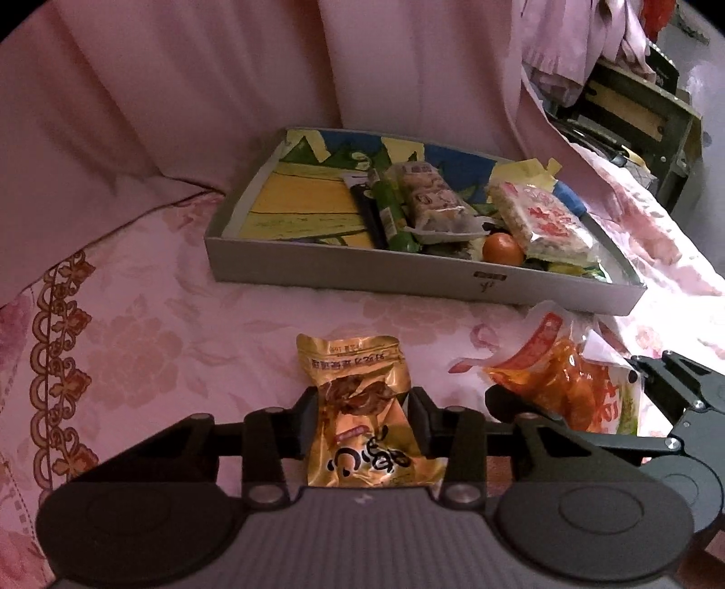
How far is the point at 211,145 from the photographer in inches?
12.10

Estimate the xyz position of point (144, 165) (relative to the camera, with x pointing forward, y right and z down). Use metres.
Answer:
(0.277, -0.236, -0.161)

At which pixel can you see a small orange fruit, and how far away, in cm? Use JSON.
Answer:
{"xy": [502, 248], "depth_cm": 24.0}

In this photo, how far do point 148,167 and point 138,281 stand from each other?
0.577ft

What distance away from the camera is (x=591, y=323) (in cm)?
23.8

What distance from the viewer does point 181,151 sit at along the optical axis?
0.287 metres

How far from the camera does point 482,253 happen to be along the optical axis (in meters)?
0.254

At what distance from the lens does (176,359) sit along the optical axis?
168mm

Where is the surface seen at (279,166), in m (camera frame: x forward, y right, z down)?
(0.346, -0.096, -0.169)

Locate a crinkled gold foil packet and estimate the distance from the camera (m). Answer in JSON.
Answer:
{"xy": [363, 408], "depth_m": 0.139}

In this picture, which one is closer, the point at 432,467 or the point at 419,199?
the point at 432,467

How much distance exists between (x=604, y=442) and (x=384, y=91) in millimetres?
403

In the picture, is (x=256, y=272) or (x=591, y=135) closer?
(x=256, y=272)

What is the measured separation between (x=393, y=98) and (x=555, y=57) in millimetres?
493

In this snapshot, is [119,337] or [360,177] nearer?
[119,337]

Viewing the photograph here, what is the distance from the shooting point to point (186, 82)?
0.240m

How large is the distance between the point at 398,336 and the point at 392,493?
147 mm

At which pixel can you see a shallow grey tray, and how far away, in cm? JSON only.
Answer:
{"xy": [408, 277], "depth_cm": 21.3}

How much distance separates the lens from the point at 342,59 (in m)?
0.285

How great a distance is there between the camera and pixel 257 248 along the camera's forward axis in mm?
198

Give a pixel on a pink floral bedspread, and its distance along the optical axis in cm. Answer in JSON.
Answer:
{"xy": [181, 326], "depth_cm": 18.2}
